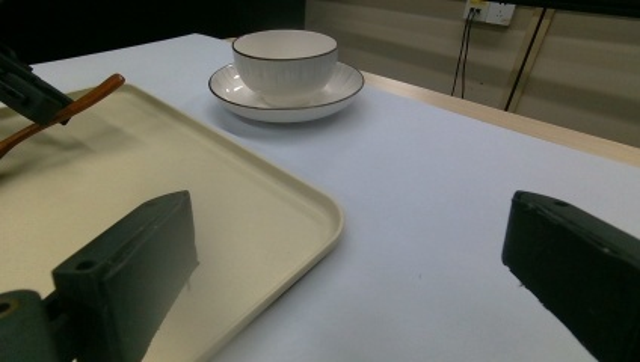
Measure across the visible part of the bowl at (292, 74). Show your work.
Real size ≈ 9.7 cm
Edge pixels: (237, 68), (332, 68)
Size in pixels = 332 - 237 = 95 px
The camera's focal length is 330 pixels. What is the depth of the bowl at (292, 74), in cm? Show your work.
Distance from the camera = focal length × real size / size in pixels = 330 × 9.7 / 95 = 33.7 cm
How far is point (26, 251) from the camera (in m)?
0.21
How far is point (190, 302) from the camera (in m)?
0.18
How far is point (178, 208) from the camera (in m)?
0.08
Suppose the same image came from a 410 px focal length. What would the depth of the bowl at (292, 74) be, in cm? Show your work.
Distance from the camera = focal length × real size / size in pixels = 410 × 9.7 / 95 = 41.9 cm
